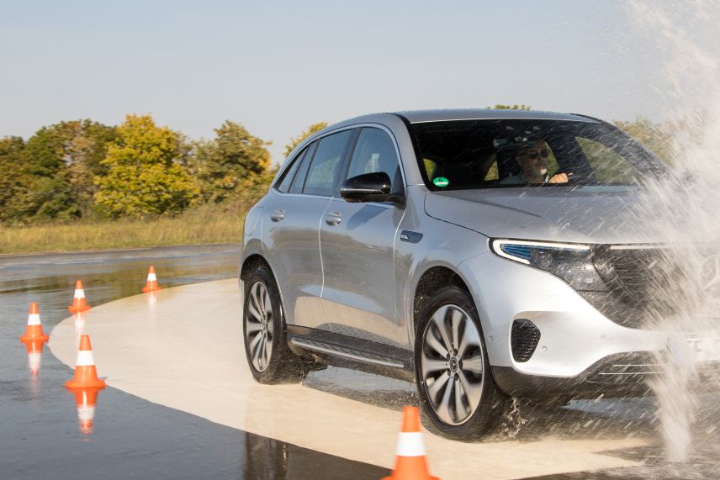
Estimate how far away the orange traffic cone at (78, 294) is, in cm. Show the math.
Opposite edges: (79, 279), (79, 313)
Actual size ≈ 40.3 cm
Size in pixels = 313 - 279 = 34 px
Focal length ≈ 1320 px
Distance from the camera = focal length · actual size / size in pixels = 1320 · 40.3 / 34 = 1564.6 cm
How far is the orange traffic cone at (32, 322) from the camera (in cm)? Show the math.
Opposite edges: (36, 302), (24, 343)
Actual size ≈ 39.7 cm
Size in pixels = √((36 - 24)² + (343 - 302)²) = 43 px
Distance from the camera = focal length · actual size / size in pixels = 1320 · 39.7 / 43 = 1218.7 cm
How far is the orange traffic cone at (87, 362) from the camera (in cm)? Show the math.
Opposite edges: (85, 333), (85, 389)
Actual size ≈ 38.8 cm
Size in pixels = 389 - 333 = 56 px
Distance from the camera = focal length · actual size / size in pixels = 1320 · 38.8 / 56 = 914.6 cm
